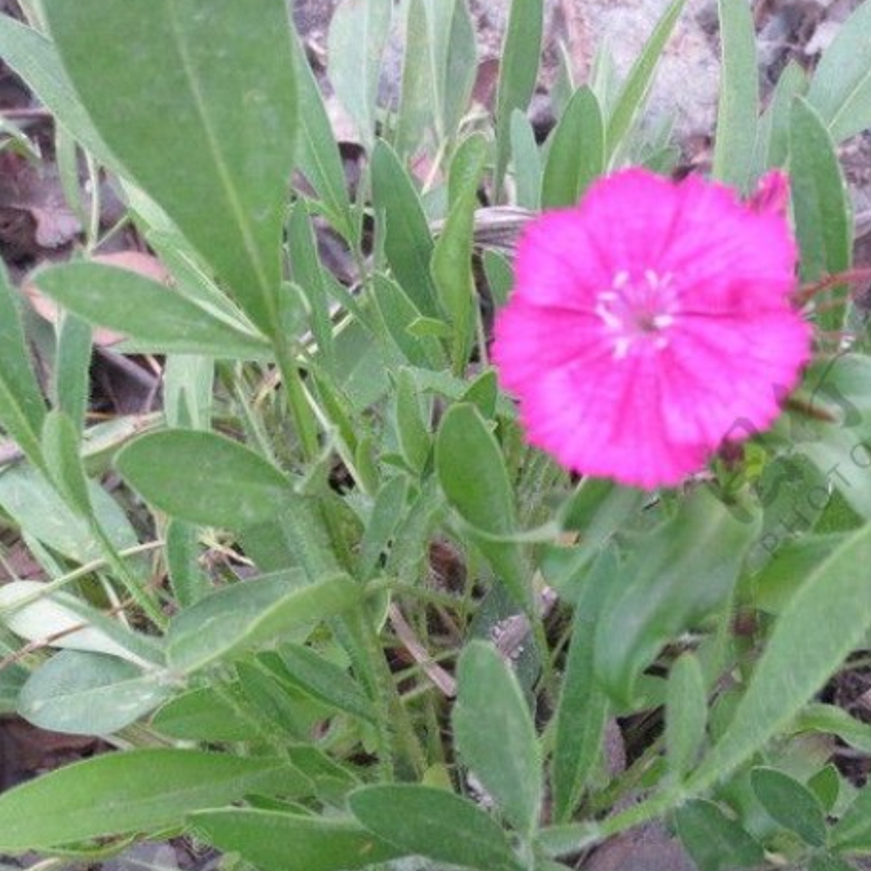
Set the gripper width for the pink flower near x=652, y=325: how wide is it? Tell me briefly.
Answer: Close to 35 millimetres.
Find the depth of the pink flower near x=652, y=325. Tell me briefly.
Answer: It's roughly 213 millimetres from the lens.
